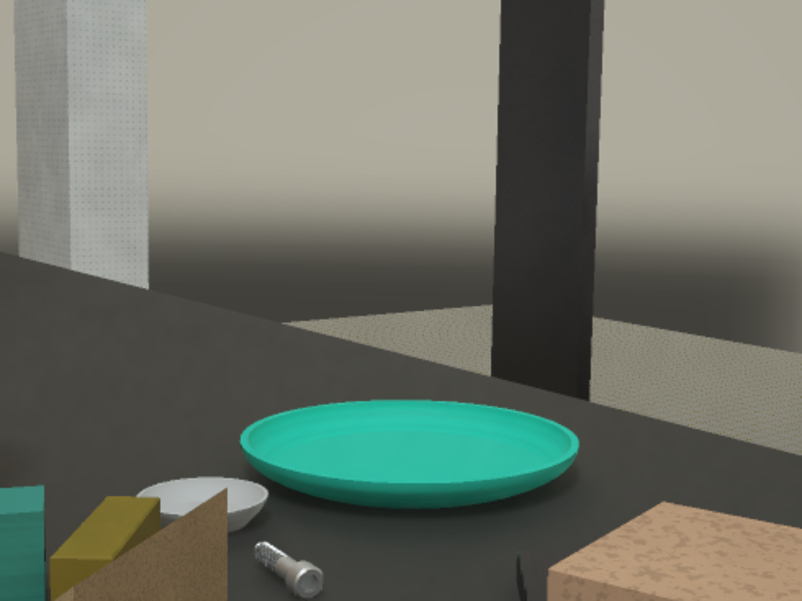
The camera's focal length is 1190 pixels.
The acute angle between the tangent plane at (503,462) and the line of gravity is 90°.
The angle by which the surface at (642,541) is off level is 0°.
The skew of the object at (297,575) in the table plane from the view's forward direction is 32°.
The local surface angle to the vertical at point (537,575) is 90°.
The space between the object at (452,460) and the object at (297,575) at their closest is 2.4 inches.
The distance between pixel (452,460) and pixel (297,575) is 7.5 inches.
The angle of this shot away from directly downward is 83°.
